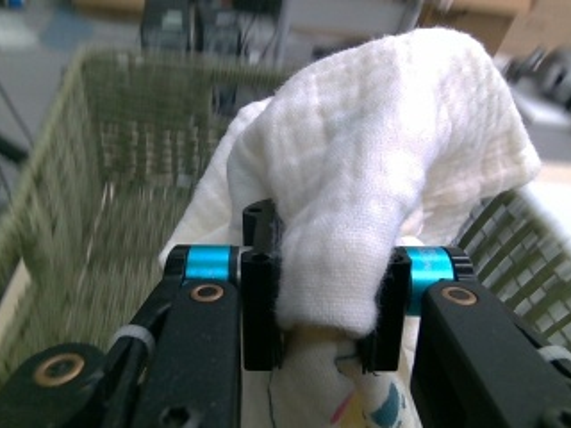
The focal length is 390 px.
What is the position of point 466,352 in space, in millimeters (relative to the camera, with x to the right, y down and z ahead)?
(27, 21, 58)

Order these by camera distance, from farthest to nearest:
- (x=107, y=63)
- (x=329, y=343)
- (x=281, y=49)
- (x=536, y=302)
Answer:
(x=281, y=49)
(x=107, y=63)
(x=536, y=302)
(x=329, y=343)

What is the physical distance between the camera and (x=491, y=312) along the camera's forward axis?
6.7 centimetres

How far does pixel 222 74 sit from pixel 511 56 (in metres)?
2.99

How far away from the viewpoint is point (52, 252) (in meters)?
0.20

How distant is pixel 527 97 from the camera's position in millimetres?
2283

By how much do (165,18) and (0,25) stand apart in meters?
1.17

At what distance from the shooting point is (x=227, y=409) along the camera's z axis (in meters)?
0.05

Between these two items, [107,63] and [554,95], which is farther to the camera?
[554,95]

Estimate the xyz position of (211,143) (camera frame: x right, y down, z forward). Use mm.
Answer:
(-60, -57, 309)

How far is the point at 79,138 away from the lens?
23.8 centimetres

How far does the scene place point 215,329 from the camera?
2.44 inches

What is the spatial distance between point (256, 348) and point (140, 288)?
20.0cm

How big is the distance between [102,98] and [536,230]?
0.28 metres

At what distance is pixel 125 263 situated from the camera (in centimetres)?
27.3

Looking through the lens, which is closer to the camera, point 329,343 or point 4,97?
point 329,343

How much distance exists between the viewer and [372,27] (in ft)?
6.03

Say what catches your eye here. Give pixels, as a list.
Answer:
- cloth (375,161)
